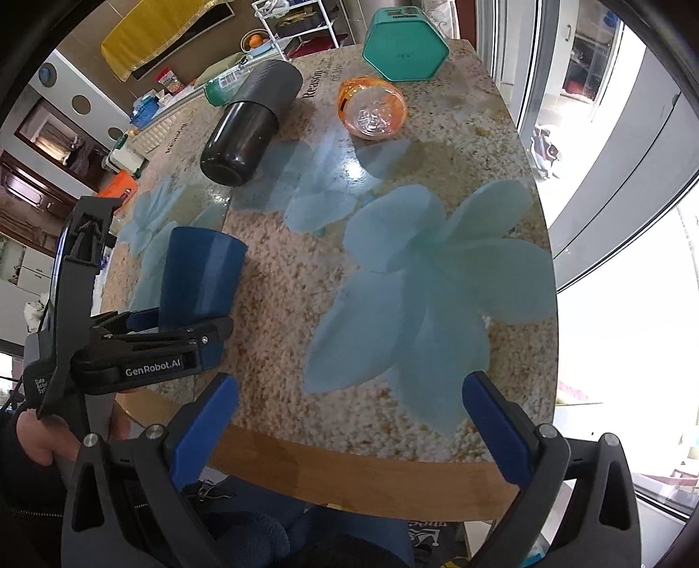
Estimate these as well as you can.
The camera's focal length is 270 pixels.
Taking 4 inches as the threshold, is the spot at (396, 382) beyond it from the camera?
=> yes
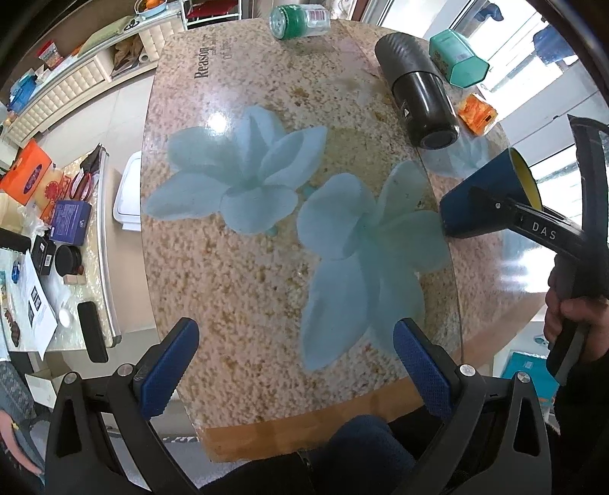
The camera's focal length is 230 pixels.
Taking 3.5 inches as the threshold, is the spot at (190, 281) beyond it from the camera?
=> yes
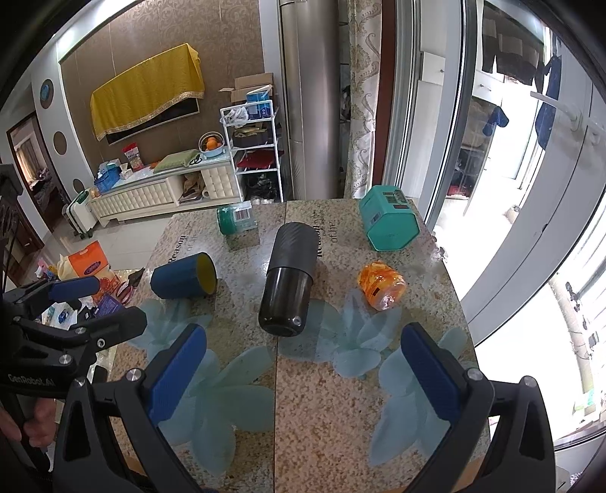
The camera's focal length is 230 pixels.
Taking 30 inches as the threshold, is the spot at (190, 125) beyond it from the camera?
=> yes
